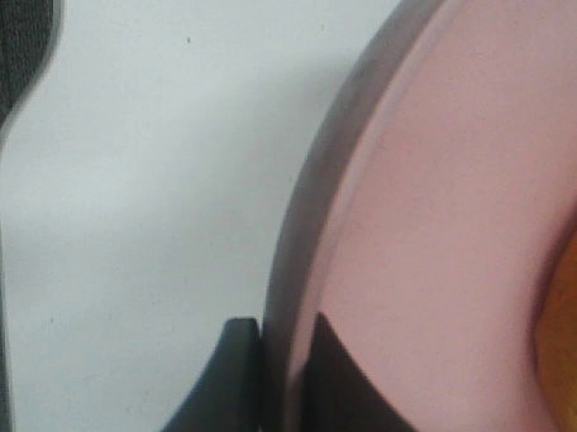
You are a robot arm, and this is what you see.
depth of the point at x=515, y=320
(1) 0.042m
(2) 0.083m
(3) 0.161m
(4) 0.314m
3

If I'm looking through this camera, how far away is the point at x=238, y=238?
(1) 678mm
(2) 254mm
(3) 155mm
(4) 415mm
2

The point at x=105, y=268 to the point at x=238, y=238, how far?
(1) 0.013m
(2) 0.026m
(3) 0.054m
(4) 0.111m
3

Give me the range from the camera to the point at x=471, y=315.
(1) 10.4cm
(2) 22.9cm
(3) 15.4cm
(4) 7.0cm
3

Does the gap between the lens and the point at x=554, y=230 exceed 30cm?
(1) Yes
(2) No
2

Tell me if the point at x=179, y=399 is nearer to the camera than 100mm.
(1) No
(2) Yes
1

